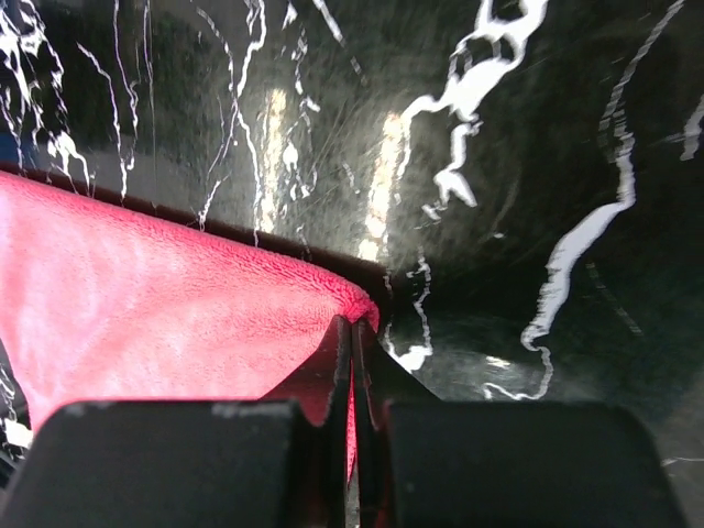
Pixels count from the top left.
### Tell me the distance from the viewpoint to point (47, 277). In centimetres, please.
25.1 centimetres

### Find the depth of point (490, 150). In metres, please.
0.115 metres

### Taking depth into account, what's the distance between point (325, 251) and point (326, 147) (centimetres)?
3.6 centimetres

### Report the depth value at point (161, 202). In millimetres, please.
188 millimetres

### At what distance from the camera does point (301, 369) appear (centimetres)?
9.7 centimetres

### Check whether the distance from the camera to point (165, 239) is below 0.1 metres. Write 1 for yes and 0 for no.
0

